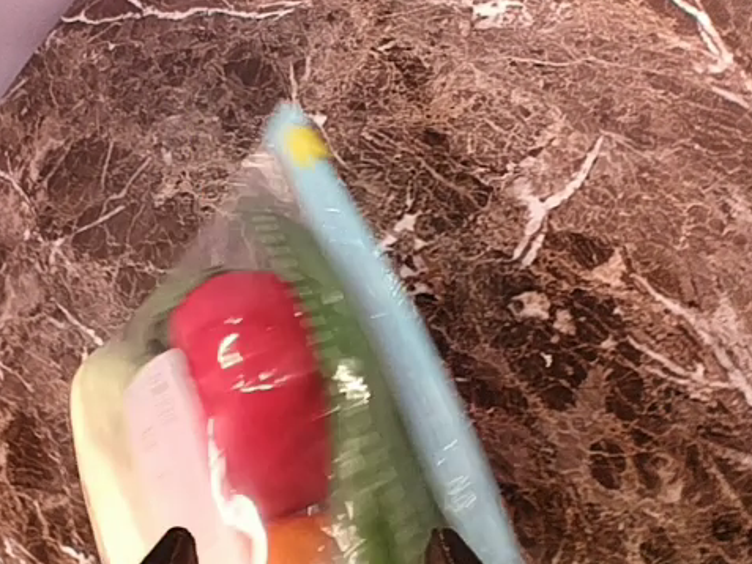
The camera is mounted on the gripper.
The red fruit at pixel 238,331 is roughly 34mm across.
